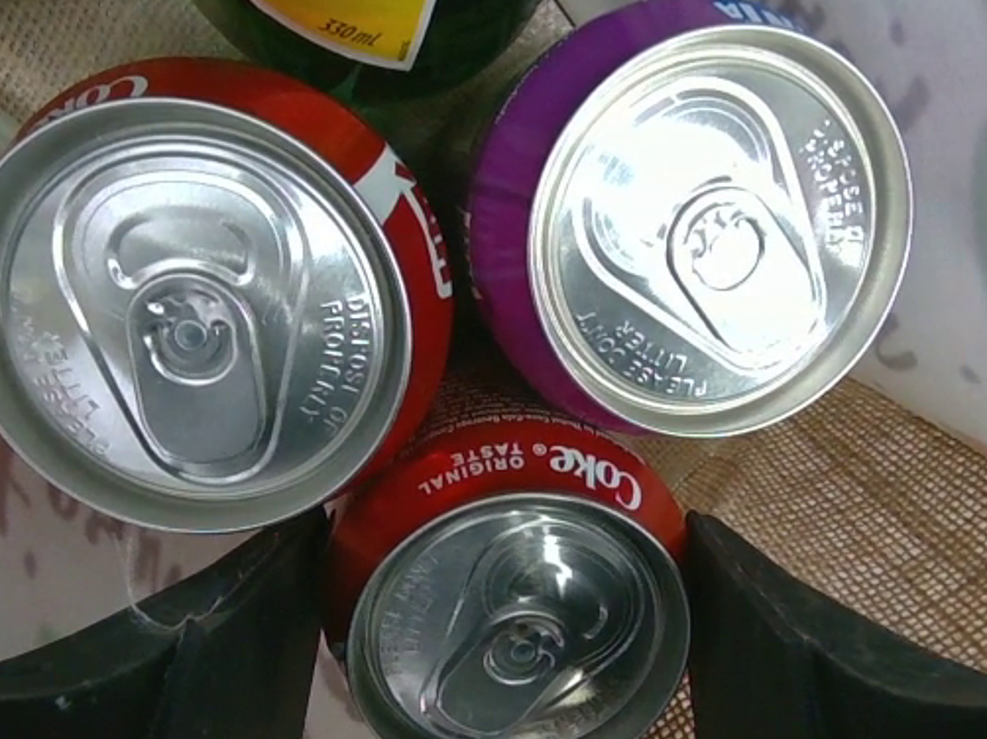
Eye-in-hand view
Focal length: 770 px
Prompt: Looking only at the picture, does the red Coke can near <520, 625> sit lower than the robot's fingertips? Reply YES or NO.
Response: YES.

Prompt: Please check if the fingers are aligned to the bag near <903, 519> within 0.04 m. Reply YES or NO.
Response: NO

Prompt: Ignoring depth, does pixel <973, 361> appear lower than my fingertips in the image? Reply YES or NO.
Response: NO.

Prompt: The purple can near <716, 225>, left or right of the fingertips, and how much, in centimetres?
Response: I'd say 3.0 cm right.

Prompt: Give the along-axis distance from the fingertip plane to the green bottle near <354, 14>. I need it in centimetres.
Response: 1.7 cm from the fingertips.

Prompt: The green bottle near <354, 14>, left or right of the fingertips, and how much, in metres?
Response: 0.017 m left, roughly.

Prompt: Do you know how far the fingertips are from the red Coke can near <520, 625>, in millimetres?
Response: It measures 37 mm.

